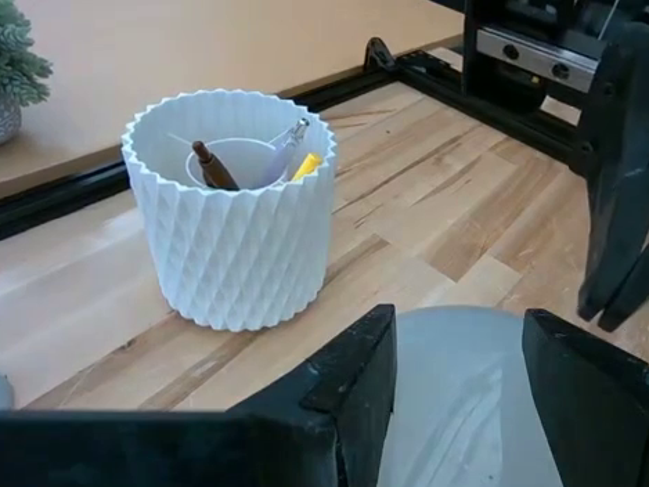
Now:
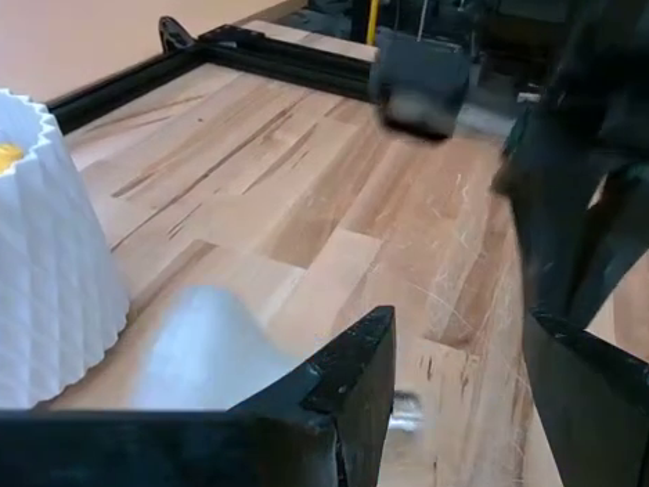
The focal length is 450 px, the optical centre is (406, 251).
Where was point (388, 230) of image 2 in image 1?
[527, 266]
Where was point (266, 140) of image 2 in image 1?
[437, 161]
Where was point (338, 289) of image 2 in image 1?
[478, 306]
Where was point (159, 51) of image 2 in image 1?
[361, 63]
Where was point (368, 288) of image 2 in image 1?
[503, 312]
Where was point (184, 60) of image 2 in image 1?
[382, 77]
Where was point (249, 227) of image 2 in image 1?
[416, 234]
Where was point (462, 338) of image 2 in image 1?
hidden
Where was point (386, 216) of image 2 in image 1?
[528, 254]
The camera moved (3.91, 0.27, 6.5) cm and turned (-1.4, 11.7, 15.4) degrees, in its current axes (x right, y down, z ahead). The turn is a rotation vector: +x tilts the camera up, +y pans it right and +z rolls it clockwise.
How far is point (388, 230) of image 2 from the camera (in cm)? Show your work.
Match in image 1: (527, 266)
Lens distortion: small
Without the rotation = (527, 266) rotated by (1.4, -11.7, -15.4) degrees = (432, 235)
Shift in x = 432 - 388 = 44 px
Pixels from centre = 432 - 406 = 26 px
Depth = (focal length · move right - pixels from centre · move ahead) / shift = (450 · 3.91 - 26 · 6.5) / 44 = (1759.5 - 169) / 44 = 1590.5 / 44 = 36.1 cm
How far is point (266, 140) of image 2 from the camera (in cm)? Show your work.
Match in image 1: (437, 161)
Lens distortion: small
Without the rotation = (437, 161) rotated by (1.4, -11.7, -15.4) degrees = (319, 156)
Shift in x = 319 - 266 = 53 px
Pixels from centre = 319 - 406 = -87 px
Depth = (focal length · move right - pixels from centre · move ahead) / shift = (450 · 3.91 - (-87) · 6.5) / 53 = (1759.5 - (-565.5)) / 53 = 2325 / 53 = 43.9 cm
